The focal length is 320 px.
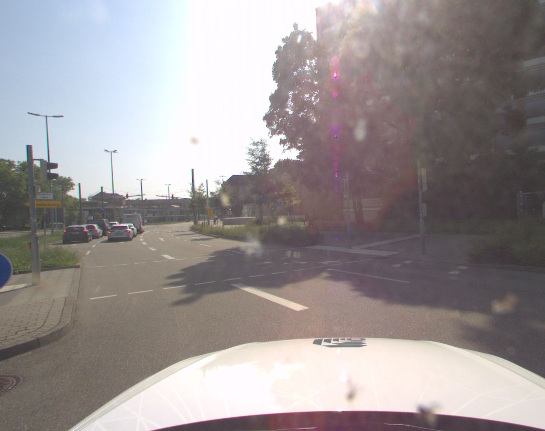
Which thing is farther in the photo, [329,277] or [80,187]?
[329,277]

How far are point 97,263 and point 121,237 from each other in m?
16.4

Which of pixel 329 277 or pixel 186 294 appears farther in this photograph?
pixel 329 277

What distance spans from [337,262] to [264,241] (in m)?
10.8

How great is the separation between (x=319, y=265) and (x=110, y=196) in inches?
2174

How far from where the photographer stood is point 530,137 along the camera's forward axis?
3486 centimetres

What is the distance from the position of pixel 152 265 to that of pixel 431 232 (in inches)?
556

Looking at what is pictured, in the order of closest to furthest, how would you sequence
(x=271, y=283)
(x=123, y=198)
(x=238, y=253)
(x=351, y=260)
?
1. (x=271, y=283)
2. (x=351, y=260)
3. (x=238, y=253)
4. (x=123, y=198)

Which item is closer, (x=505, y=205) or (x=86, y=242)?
(x=86, y=242)

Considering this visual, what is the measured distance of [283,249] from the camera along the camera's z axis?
53.9 feet

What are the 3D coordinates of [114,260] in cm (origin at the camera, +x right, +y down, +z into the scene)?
(-645, 187, 1525)

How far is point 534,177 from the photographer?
20427 mm

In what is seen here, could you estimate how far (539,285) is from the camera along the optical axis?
566cm

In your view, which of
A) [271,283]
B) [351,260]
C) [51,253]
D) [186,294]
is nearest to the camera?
[51,253]

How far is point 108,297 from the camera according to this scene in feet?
24.4

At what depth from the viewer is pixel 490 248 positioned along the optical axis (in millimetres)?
8161

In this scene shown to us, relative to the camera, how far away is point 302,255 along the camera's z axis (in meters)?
13.4

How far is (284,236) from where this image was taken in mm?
18666

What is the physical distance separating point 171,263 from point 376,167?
45.3 feet

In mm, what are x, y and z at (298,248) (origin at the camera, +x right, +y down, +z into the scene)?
(1454, 1671, 16745)

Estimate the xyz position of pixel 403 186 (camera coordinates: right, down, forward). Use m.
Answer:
(8.46, -1.82, 19.48)

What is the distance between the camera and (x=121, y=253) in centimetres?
1812

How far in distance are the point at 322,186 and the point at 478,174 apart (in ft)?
45.0
